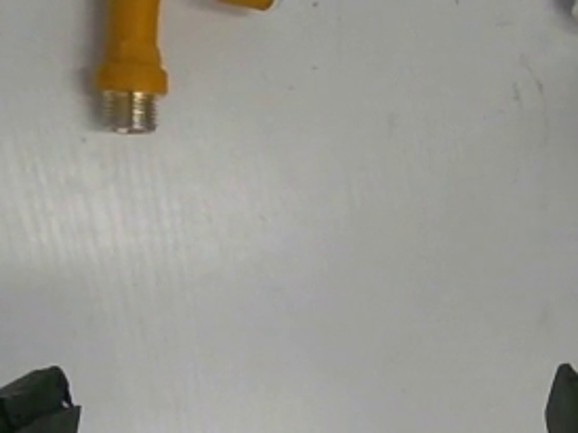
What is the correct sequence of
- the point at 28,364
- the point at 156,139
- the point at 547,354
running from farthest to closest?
the point at 547,354 → the point at 156,139 → the point at 28,364

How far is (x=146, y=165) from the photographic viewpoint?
332 mm

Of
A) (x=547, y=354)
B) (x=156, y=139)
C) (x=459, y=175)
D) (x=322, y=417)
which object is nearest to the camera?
(x=156, y=139)

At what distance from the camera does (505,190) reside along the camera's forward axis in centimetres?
41.7

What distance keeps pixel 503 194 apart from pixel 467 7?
0.304 ft

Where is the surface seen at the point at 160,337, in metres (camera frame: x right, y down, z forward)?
(-0.052, 0.049, 0.335)

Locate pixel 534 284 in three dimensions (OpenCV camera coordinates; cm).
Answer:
(12.9, 3.6, 42.7)

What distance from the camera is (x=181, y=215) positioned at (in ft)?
1.112

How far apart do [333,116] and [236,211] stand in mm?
63

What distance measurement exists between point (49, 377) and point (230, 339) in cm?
21.3

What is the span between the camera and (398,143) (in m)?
0.387

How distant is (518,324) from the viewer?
422 millimetres

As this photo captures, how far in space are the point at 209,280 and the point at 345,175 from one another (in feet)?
0.262

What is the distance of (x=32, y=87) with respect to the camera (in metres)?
0.313

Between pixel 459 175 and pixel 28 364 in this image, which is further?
pixel 459 175

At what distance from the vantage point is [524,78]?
42.1 centimetres

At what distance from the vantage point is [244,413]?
13.87 inches

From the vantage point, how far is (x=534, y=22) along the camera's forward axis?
1.392ft

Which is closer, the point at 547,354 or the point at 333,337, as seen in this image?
the point at 333,337

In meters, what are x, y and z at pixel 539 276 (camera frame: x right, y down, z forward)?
(0.132, 0.032, 0.428)

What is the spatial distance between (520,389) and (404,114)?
0.157 meters

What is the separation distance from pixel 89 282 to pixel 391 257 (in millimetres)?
141

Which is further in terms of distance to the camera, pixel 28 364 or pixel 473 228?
pixel 473 228
